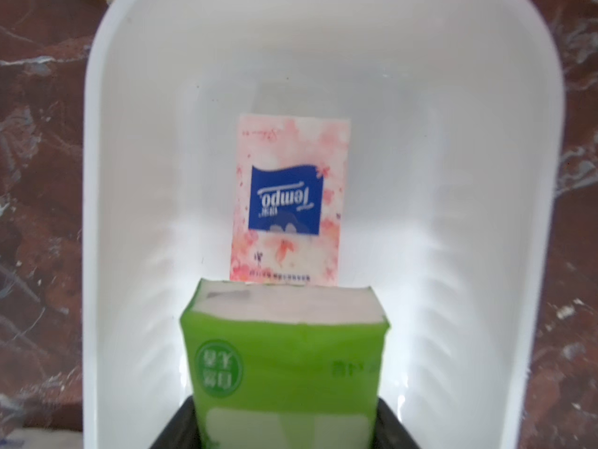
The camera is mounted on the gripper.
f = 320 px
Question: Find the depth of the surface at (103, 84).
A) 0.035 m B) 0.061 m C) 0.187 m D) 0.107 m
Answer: D)

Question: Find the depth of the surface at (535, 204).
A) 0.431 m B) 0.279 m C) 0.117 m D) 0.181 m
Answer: C)

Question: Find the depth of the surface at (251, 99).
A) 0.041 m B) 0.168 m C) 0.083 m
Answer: B)

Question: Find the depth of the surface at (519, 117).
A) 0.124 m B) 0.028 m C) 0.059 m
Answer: A)

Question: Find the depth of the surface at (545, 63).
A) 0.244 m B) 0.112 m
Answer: B)

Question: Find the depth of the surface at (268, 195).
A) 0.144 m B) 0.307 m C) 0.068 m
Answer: A)

